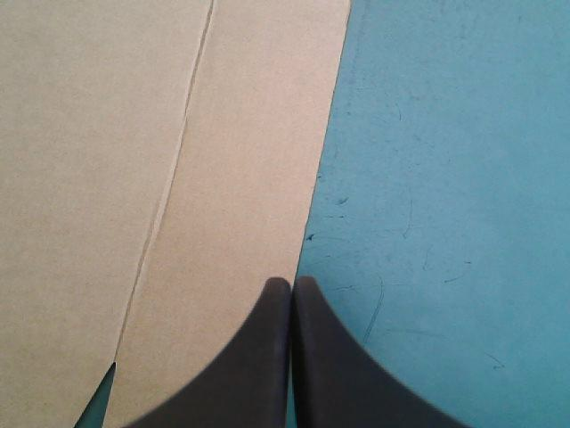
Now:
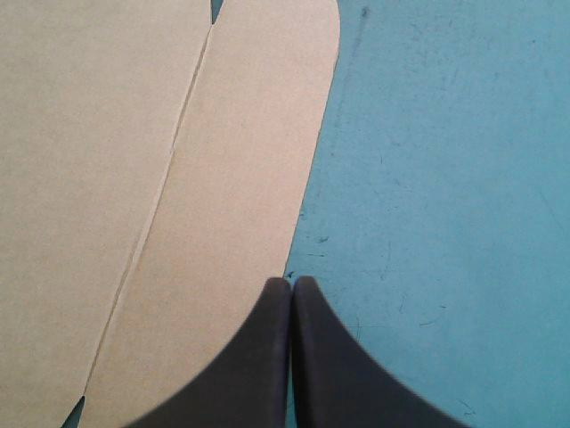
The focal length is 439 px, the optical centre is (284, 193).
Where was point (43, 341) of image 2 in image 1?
[71, 312]
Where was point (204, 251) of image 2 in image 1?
[223, 218]
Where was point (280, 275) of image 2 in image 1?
[301, 238]
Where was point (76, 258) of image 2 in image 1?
[97, 229]
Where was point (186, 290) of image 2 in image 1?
[208, 256]
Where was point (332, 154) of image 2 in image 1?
[348, 113]
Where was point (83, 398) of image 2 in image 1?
[114, 364]
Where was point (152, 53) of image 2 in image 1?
[159, 19]
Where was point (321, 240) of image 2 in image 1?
[340, 201]
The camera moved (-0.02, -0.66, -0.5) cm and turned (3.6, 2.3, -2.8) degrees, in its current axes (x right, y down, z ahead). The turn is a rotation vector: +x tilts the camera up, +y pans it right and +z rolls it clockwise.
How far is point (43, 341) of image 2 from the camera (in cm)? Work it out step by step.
Match in image 1: (71, 312)
Lens distortion: small
With the camera's turn undone = (71, 312) rotated by (-3.6, -2.3, 2.8) degrees = (38, 334)
Parallax in y = 334 - 341 = -7 px, too small to triangulate
Depth ≈ 27.9 cm
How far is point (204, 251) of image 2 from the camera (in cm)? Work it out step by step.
Match in image 1: (223, 218)
Lens distortion: small
With the camera's turn undone = (223, 218) rotated by (-3.6, -2.3, 2.8) degrees = (203, 243)
Parallax in y = 243 - 251 = -8 px, too small to triangulate
Depth ≈ 29.6 cm
